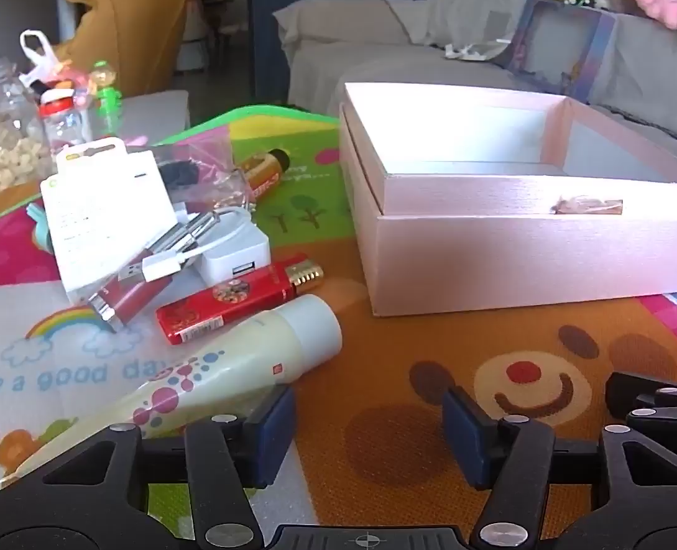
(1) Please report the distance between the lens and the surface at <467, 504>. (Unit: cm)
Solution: 13.0
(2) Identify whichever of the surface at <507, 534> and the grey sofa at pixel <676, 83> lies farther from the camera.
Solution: grey sofa at pixel <676, 83>
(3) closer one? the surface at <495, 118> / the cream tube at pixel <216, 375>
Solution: cream tube at pixel <216, 375>
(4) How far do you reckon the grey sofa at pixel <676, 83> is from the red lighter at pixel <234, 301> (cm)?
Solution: 107.6
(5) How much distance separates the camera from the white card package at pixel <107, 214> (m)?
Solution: 0.218
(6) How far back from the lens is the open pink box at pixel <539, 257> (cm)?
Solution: 19.7
